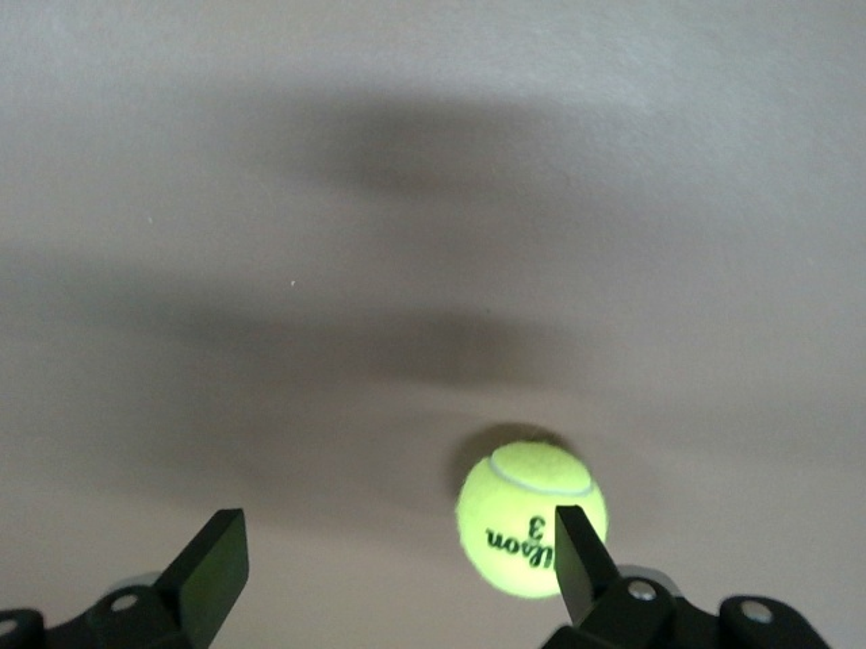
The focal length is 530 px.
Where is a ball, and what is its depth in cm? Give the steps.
Pixel: (512, 492)
Opposite edges: (479, 571), (576, 460)
Size in pixels = √((576 - 479)² + (571 - 460)²) = 147 px
Physical size ≈ 6.5 cm
Depth = focal length · physical size / size in pixels = 530 · 6.5 / 147 = 23.4 cm
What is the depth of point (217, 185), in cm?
23.7
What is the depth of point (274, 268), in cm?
24.9
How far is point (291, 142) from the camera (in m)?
0.226
